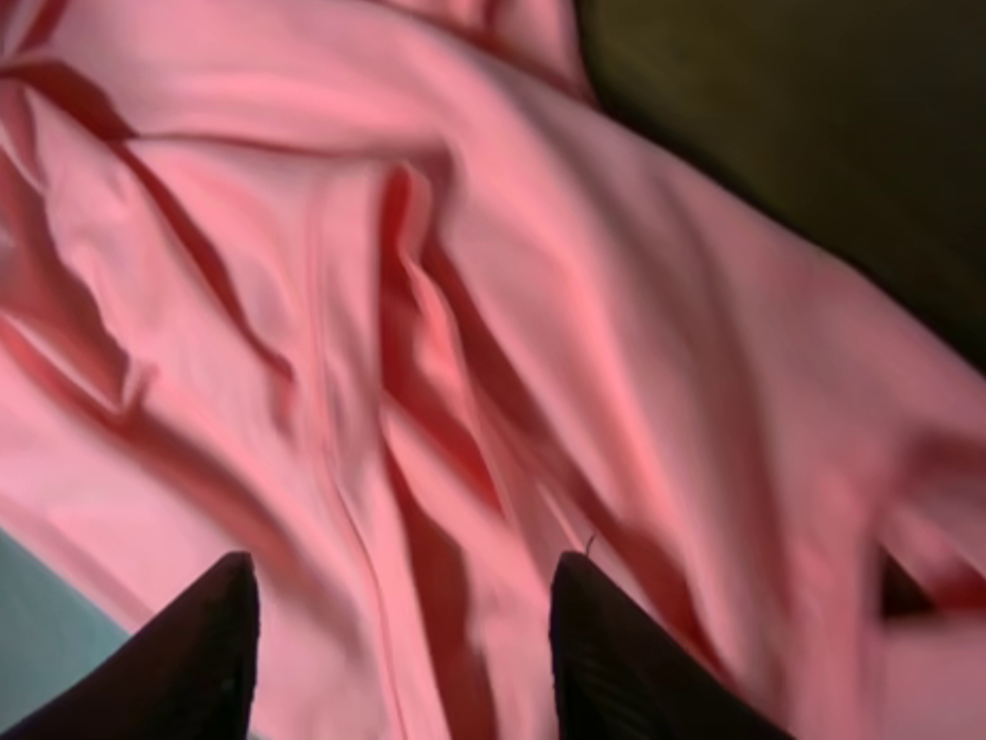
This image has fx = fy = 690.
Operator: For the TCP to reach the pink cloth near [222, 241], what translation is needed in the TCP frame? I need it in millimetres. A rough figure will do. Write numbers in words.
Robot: Sixty millimetres to the left, twelve millimetres up, one hundred forty-six millimetres forward.
